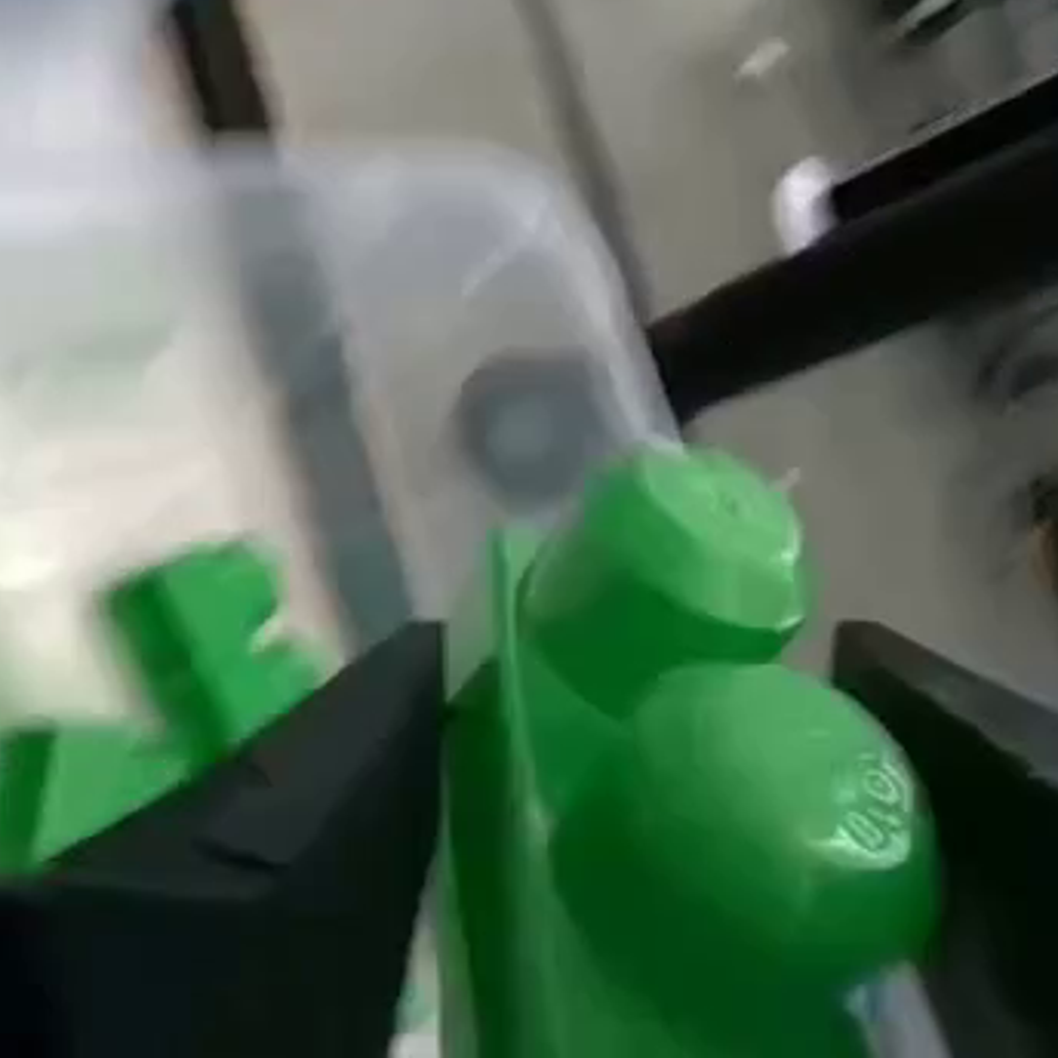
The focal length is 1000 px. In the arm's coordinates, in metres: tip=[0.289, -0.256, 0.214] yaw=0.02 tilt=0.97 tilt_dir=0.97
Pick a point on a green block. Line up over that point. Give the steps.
Green block: pixel (675, 718)
Spot straight below the gripper: (618, 680)
Offset right in the picture ≈ -0.018 m (as if seen from straight overhead; perspective puts the point's pixel right of the landing spot)
Offset up in the picture ≈ -0.009 m
Picture right, in the arm's axes = (cos(yaw), sin(yaw)) = (cos(0.02), sin(0.02)) = (1.000, 0.020)
Picture up, in the arm's axes = (-sin(yaw), cos(yaw)) = (-0.020, 1.000)
Move = offset right * picture right + offset up * picture up = -0.018 * (1.000, 0.020) + (-0.009) * (-0.020, 1.000) = (-0.018, -0.009) m
Target = tip + move = (0.289, -0.256) + (-0.018, -0.009) = (0.271, -0.265) m
Distance to move = sqrt((-0.018)^2 + (-0.009)^2) = 0.02012 m
Lined up already (within 0.02 m)? 0.02012 >= 0.02, so no
